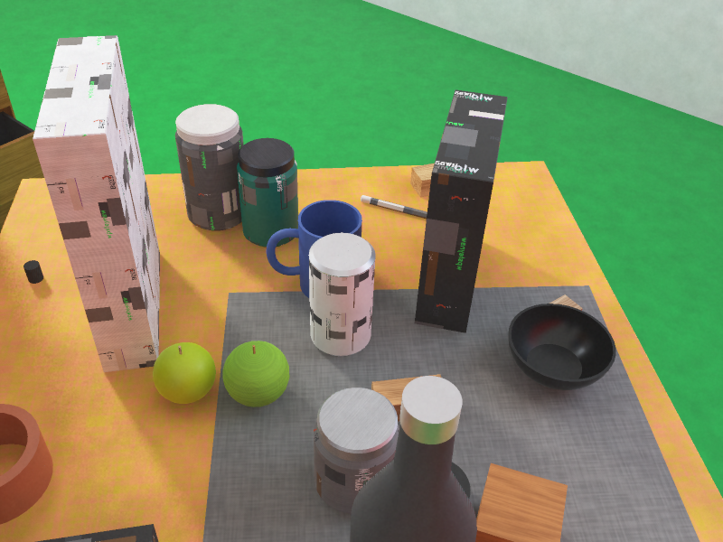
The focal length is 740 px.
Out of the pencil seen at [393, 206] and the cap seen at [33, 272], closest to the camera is the cap.
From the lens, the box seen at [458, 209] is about 28.0 in away.
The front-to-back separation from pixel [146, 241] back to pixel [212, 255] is 4.9 in.
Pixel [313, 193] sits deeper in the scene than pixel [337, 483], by 15.4 in.
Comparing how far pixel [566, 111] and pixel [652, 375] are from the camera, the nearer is pixel [652, 375].
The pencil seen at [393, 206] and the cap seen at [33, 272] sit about 17.6 in from each other.
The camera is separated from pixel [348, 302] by 28.7 in.
